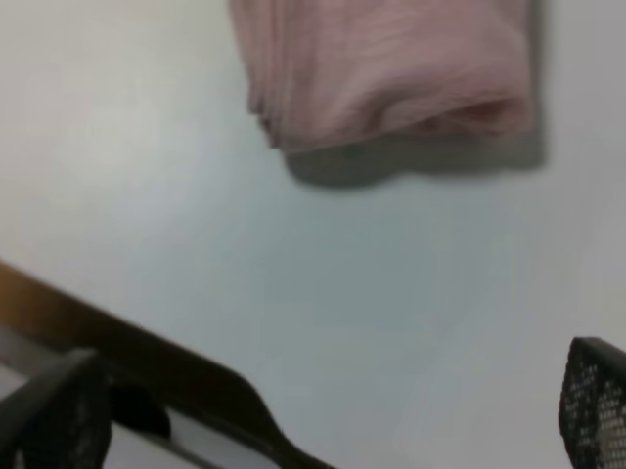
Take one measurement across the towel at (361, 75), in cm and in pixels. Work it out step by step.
Real size ≈ 16.5 cm
Opposite edges: (247, 75), (529, 75)
Size in pixels = 529 − 247 = 282 px
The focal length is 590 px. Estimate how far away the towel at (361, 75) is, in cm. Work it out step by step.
Distance = focal length × real size ÷ size in pixels = 590 × 16.5 ÷ 282 = 34.5 cm
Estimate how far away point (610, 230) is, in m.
0.363
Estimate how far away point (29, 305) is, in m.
0.380
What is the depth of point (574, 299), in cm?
35.6
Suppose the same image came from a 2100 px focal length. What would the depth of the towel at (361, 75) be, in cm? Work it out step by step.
Distance = focal length × real size ÷ size in pixels = 2100 × 16.5 ÷ 282 = 122.9 cm
